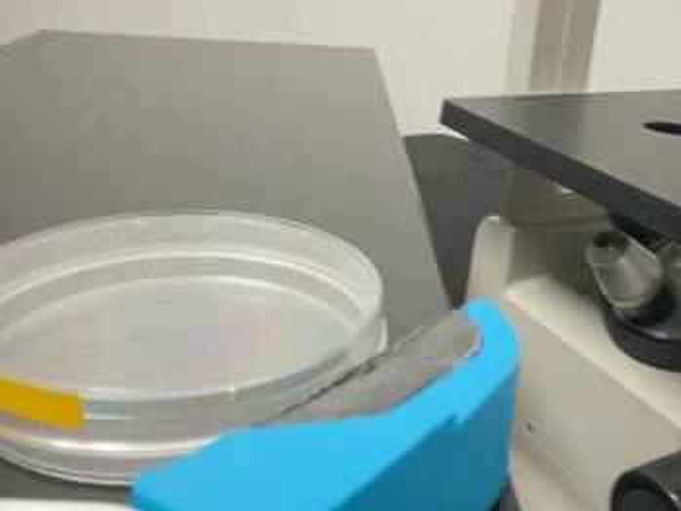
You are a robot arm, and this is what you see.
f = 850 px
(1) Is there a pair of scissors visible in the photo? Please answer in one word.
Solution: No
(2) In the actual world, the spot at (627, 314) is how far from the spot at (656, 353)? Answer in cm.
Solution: about 1.8 cm
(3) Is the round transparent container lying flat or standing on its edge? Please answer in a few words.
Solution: Lying flat
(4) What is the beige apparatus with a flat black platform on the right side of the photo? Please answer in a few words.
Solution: A microscope
